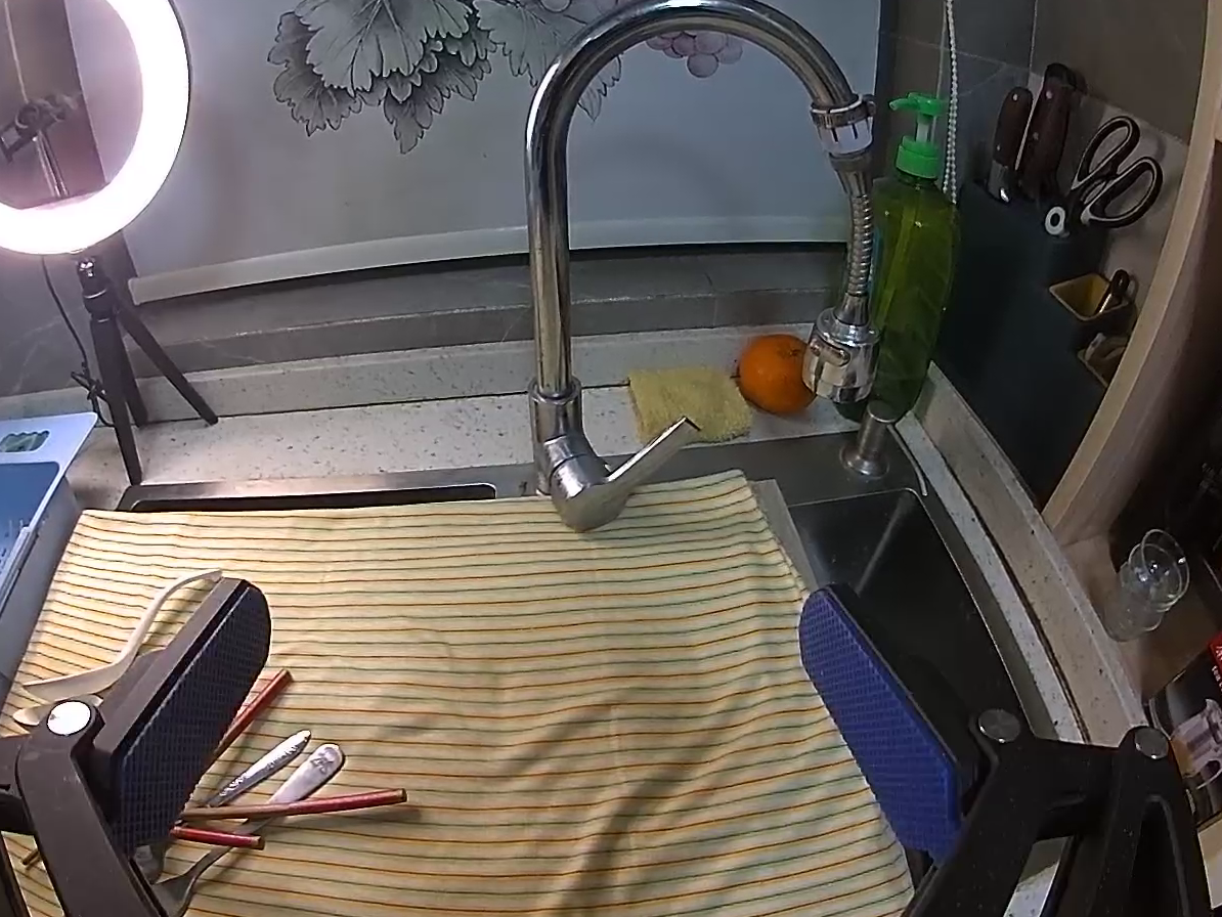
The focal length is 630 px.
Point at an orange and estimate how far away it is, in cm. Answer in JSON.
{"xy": [776, 373], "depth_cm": 50.4}
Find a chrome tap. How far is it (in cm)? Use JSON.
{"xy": [561, 265], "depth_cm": 35.4}
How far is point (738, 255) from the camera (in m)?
0.583
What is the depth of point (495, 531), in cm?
40.7
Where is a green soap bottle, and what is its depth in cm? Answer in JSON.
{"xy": [919, 265], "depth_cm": 41.1}
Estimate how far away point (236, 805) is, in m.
0.253
